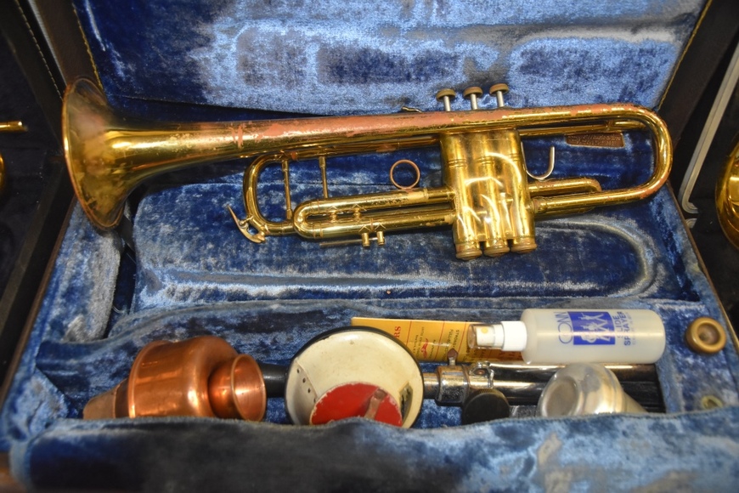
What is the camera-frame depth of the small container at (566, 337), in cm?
39.5
